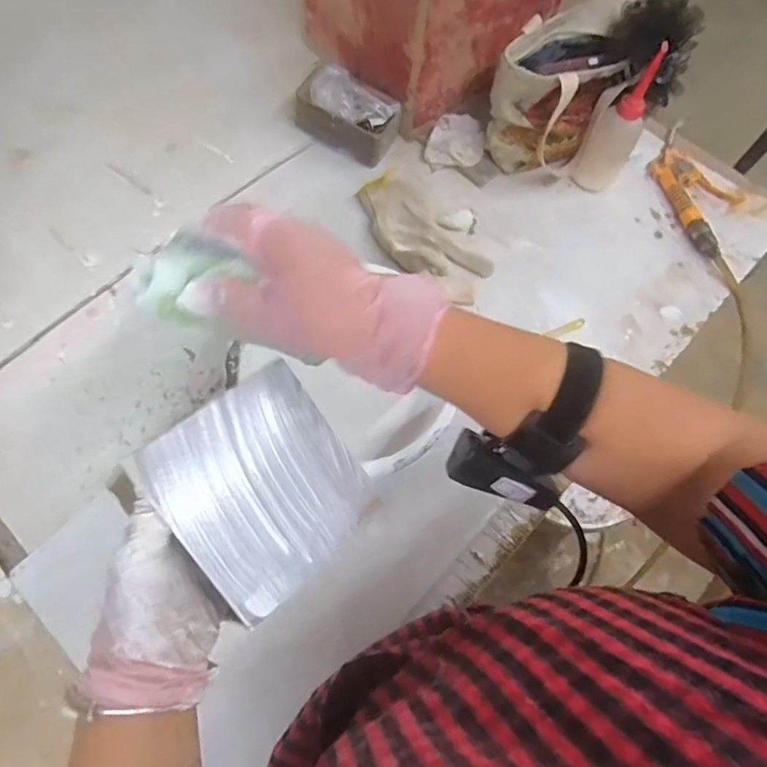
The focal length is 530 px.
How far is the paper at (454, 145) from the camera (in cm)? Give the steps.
Edges: (425, 144), (484, 144)
True span ≈ 8.0 cm
Span in pixels = 484 − 425 = 59 px
Distance from the camera = focal length × true span / span in pixels = 530 × 8.0 / 59 = 71.9 cm
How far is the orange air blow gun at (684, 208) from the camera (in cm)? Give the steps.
Edges: (647, 166), (721, 253)
True span ≈ 15.5 cm
Span in pixels = √((721 − 647)² + (253 − 166)²) = 114 px
Distance from the camera = focal length × true span / span in pixels = 530 × 15.5 / 114 = 72.1 cm
